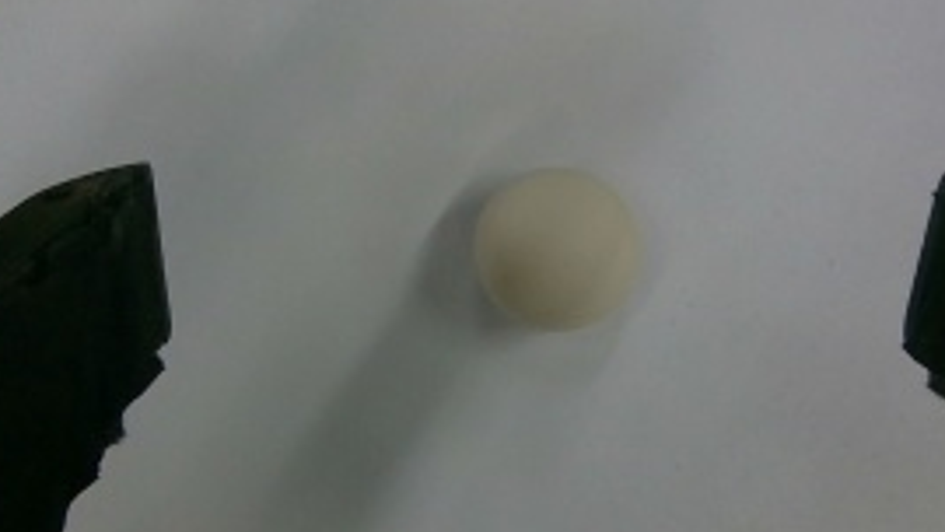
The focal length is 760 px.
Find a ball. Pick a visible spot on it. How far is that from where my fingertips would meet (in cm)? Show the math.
Where the fingertips would meet: at (530, 218), depth ≈ 11.4 cm
Ball: at (558, 250), depth ≈ 17.1 cm
Ahead = object depth - fingertip depth = 17.1 - 11.4 = 5.7 cm
Right of the fingertips ≈ 1.1 cm
Down from the fingertips ≈ 1.1 cm
Straight-line distance = √(ahead² + right² + down²) = √(5.7² + 1.1² + 1.1²) = 5.9 cm
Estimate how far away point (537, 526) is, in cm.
19.3
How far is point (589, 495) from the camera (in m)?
0.194
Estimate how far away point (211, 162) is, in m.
0.212
